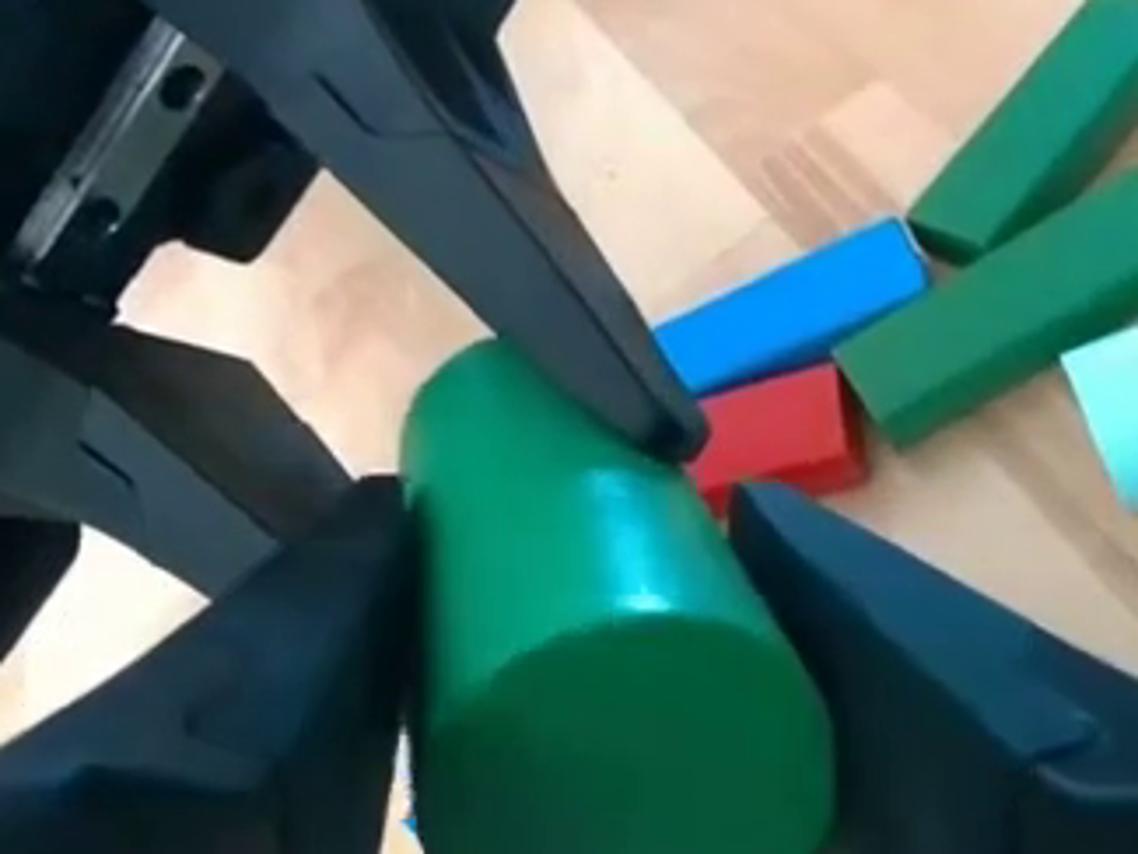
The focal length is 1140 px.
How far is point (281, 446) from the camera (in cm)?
14.1
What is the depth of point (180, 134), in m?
0.147
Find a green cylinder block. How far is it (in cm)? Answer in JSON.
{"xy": [625, 726], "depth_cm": 7.7}
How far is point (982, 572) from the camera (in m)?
0.220
